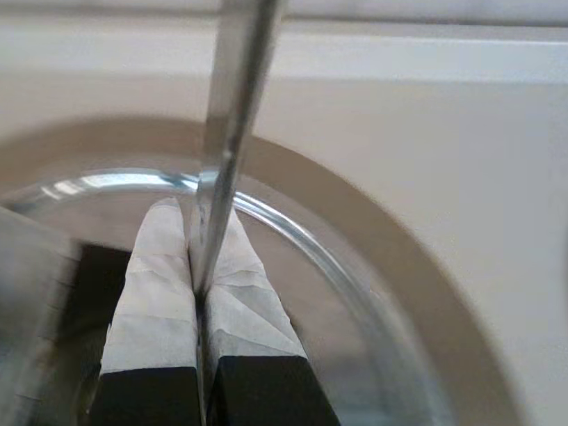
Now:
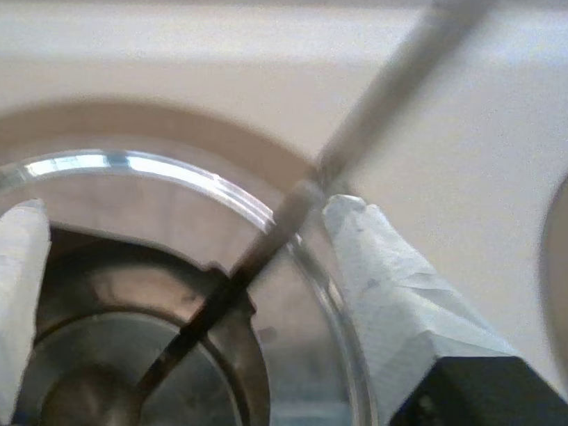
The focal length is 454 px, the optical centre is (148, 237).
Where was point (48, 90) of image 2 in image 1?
[75, 107]
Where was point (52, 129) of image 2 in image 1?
[82, 147]
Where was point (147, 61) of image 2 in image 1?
[172, 79]
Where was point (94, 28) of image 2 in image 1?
[120, 47]
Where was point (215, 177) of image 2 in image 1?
[245, 194]
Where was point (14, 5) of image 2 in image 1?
[41, 23]
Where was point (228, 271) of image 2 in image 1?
hidden
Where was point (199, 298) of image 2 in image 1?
hidden
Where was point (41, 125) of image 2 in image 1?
[70, 143]
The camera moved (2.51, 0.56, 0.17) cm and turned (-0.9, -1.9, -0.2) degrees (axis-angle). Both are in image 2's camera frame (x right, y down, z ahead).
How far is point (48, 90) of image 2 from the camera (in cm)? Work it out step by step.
Match in image 1: (75, 107)
Lens distortion: small
With the camera's turn undone = (75, 107) rotated by (0.9, 1.9, 0.2) degrees = (91, 100)
Disparity in x = 91 - 48 = 43 px
Pixels from centre = 91 - 148 = -57 px
Depth = (focal length * move right - pixels from centre * move ahead) / disparity = (454 * 2.51 - (-57) * 0.17) / 43 = (1139.54 - (-9.69)) / 43 = 1149.23 / 43 = 26.7 cm
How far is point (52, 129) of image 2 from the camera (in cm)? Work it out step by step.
Match in image 1: (82, 147)
Lens distortion: small
With the camera's turn undone = (82, 147) rotated by (0.9, 1.9, 0.2) degrees = (97, 140)
Disparity in x = 97 - 52 = 45 px
Pixels from centre = 97 - 148 = -51 px
Depth = (focal length * move right - pixels from centre * move ahead) / disparity = (454 * 2.51 - (-51) * 0.17) / 45 = (1139.54 - (-8.67)) / 45 = 1148.21 / 45 = 25.5 cm
